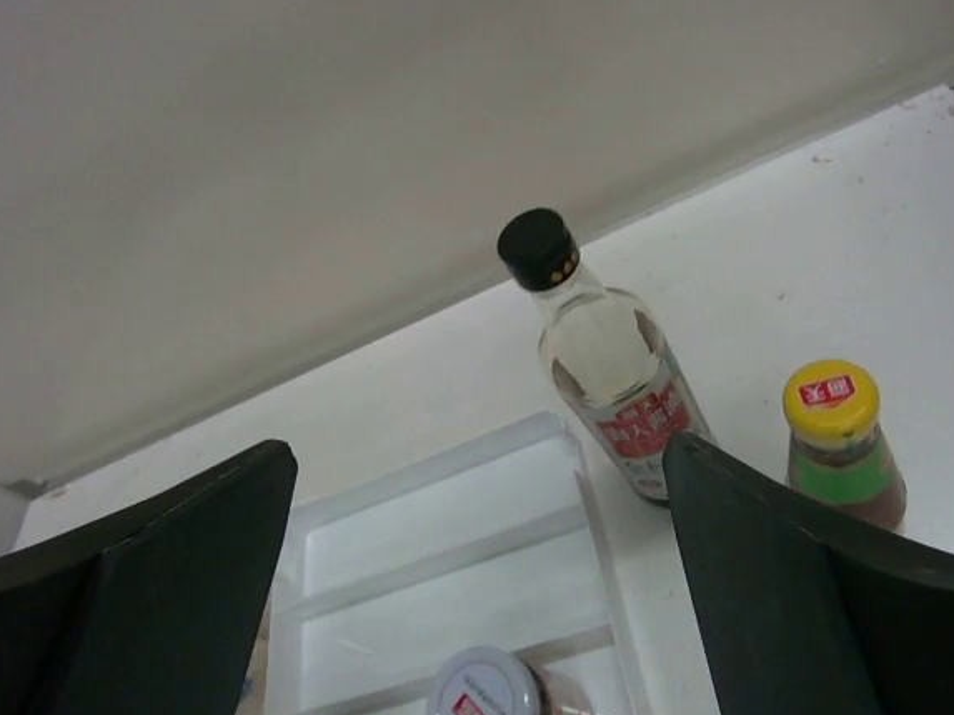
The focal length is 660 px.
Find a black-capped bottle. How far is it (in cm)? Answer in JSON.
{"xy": [608, 360], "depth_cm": 32.0}
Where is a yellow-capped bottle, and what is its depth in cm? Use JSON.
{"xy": [841, 464], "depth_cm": 25.7}
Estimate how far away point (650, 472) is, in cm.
39.2
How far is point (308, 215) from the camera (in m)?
0.587
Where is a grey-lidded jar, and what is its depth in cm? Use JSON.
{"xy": [493, 709], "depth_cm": 33.1}
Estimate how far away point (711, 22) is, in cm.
48.8
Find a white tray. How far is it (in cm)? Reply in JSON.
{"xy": [465, 550], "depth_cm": 48.3}
